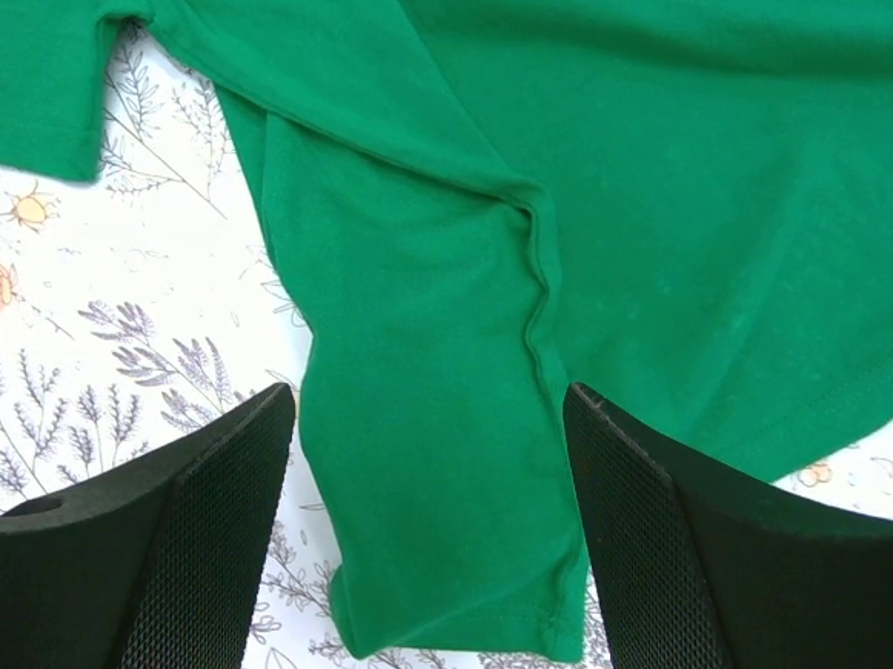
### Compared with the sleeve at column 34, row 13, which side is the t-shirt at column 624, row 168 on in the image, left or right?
right

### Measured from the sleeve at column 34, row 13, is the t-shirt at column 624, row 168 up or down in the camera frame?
down

